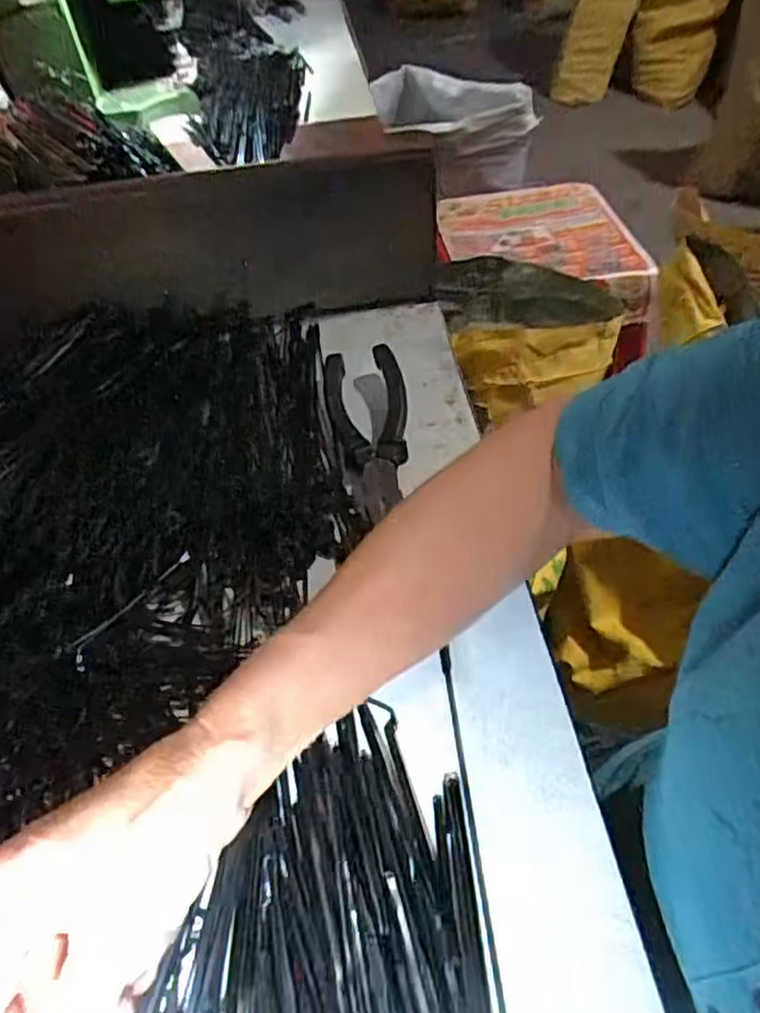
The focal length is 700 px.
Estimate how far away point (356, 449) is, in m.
0.457
